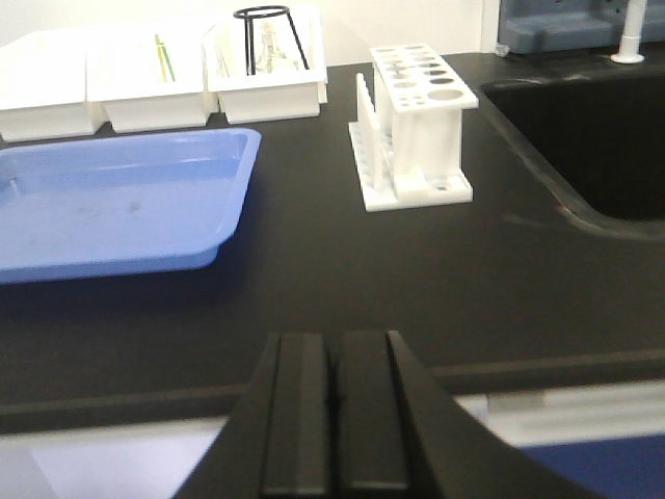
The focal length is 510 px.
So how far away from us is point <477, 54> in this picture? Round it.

about 93 centimetres

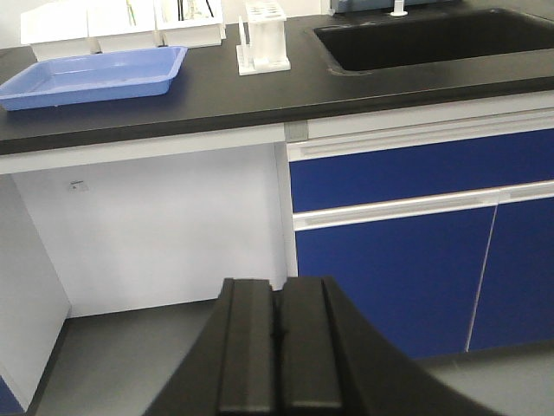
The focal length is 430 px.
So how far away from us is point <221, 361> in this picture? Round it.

about 8 centimetres

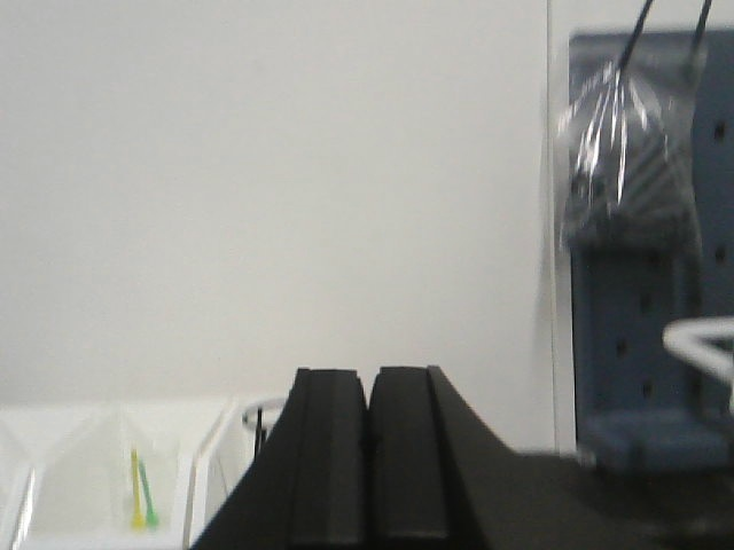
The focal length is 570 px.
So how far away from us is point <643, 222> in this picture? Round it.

about 70 centimetres

